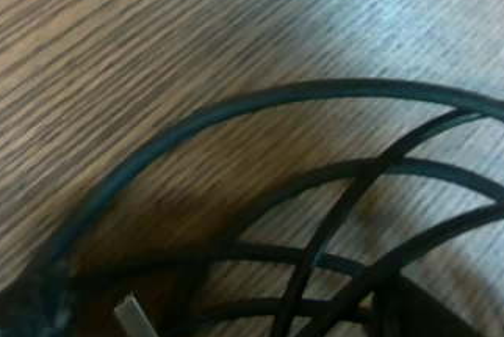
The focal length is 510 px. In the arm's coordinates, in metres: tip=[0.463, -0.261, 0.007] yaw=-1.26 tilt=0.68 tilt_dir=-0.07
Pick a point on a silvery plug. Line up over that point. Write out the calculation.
Silvery plug: at (136, 328)
Where the gripper would land: (201, 276)
Offset right in the picture ≈ -0.014 m
Offset up in the picture ≈ -0.008 m
Picture right, in the arm's axes = (cos(yaw), sin(yaw)) = (cos(-1.26), sin(-1.26)) = (0.306, -0.952)
Picture up, in the arm's axes = (-sin(yaw), cos(yaw)) = (0.952, 0.306)
Move = offset right × picture right + offset up × picture up = -0.014 × (0.306, -0.952) + (-0.008) × (0.952, 0.306) = (-0.012, 0.011) m
New position = tip + move = (0.463, -0.261) + (-0.012, 0.011) = (0.451, -0.250) m
Distance to move = √((-0.012)² + 0.011²) = 0.016 m
Lined up before the move (within 0.02 m)? 0.016 < 0.02, so yes
